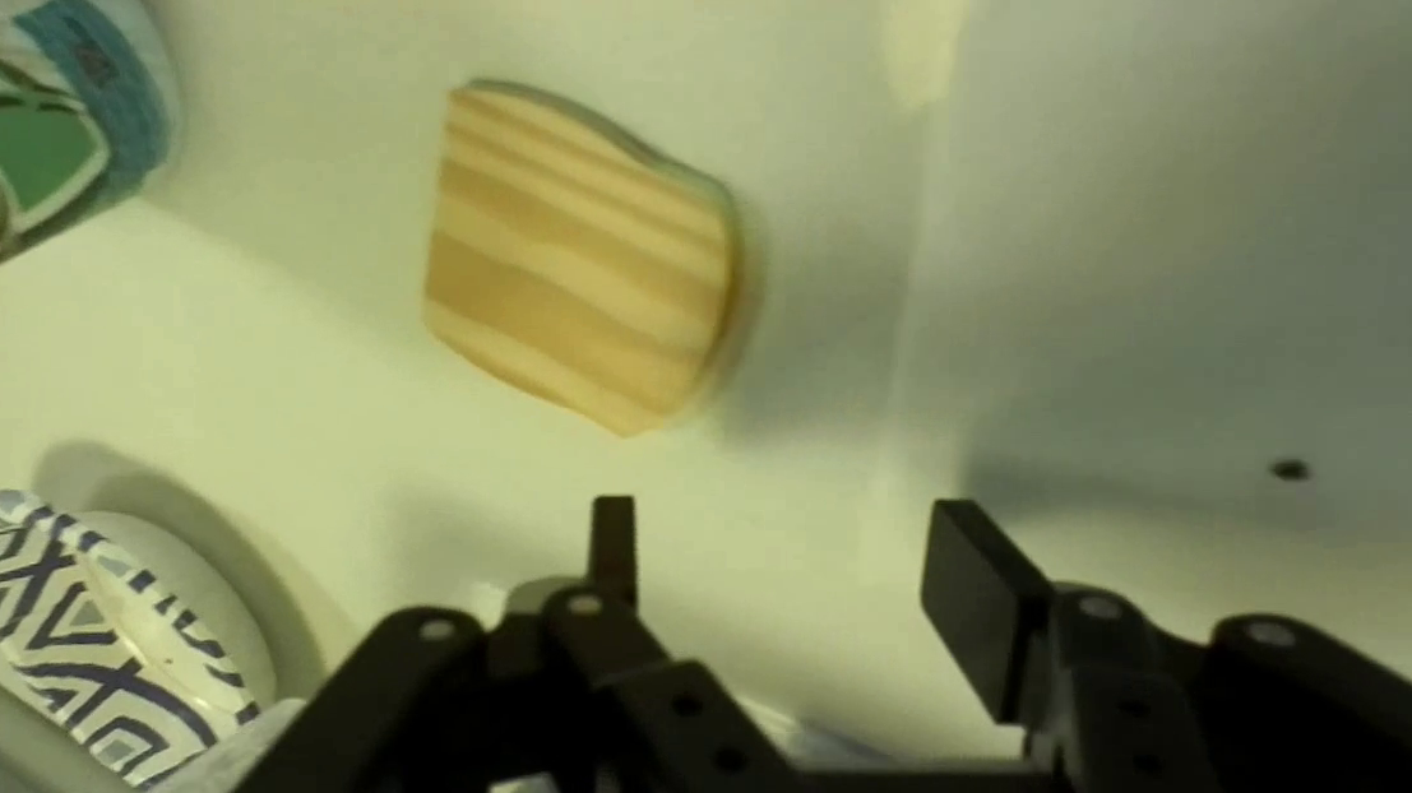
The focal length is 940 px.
gripper aperture needed for the tan-striped wooden block at column 575, row 269?
7.3 centimetres

